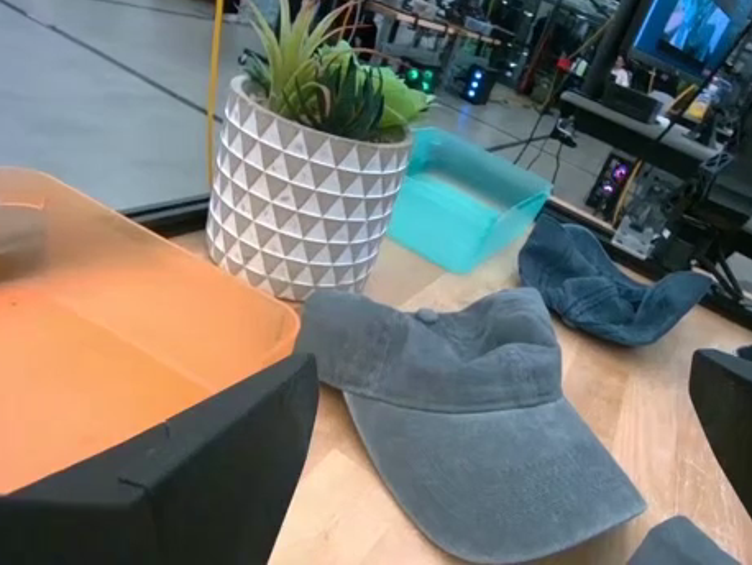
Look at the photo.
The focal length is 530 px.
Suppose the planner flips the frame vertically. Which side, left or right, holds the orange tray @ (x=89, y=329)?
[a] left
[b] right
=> [a] left
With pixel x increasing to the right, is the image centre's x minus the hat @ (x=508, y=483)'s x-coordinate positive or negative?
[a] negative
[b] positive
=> [a] negative
